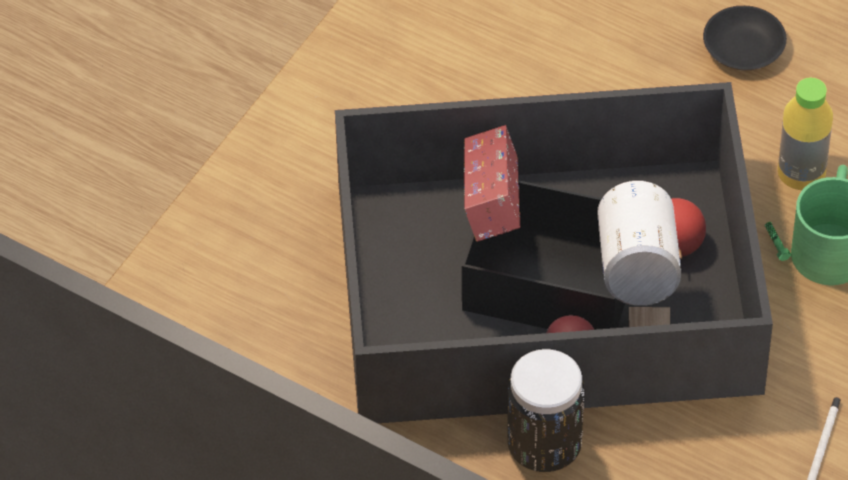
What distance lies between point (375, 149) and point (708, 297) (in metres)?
0.368

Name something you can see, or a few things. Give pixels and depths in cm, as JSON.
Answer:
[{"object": "mug", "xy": [822, 230], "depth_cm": 360.3}, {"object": "box", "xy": [491, 183], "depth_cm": 343.3}]

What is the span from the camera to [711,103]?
3.583 metres

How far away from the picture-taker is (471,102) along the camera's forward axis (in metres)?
3.559

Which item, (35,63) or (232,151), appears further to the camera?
(35,63)

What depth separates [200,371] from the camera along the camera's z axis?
3.107 metres

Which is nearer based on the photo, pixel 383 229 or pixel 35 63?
pixel 383 229

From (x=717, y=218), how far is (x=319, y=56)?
0.465 meters

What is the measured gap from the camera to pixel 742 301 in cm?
354.1

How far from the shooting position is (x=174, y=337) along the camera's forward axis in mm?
3100

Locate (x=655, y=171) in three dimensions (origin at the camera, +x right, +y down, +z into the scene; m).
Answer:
(0.238, -0.070, 3.652)

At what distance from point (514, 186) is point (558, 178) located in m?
0.186

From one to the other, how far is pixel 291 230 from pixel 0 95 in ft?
4.645

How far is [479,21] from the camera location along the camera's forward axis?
3780 millimetres

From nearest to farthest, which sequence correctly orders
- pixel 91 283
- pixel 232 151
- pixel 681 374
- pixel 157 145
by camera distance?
pixel 91 283
pixel 681 374
pixel 232 151
pixel 157 145

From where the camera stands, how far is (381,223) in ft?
11.865

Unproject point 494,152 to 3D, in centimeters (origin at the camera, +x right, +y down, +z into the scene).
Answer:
(7.0, -8.6, 350.5)

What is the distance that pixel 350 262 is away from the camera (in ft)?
11.292
